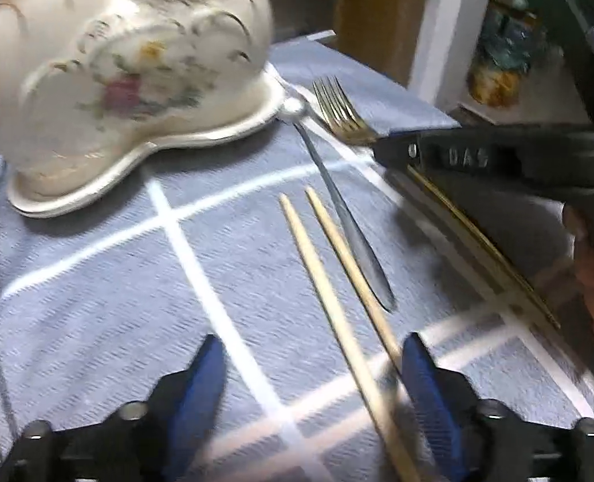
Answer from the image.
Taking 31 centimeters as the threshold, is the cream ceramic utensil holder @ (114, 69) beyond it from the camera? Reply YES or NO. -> NO
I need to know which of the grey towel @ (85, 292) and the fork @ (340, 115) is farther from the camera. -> The fork
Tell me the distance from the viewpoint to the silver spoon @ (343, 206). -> Around 18.4 centimeters
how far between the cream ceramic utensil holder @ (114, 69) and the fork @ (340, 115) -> Around 15.4 centimeters
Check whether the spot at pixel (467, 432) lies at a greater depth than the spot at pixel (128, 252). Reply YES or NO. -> NO
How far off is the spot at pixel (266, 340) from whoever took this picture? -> Around 13.9 centimeters
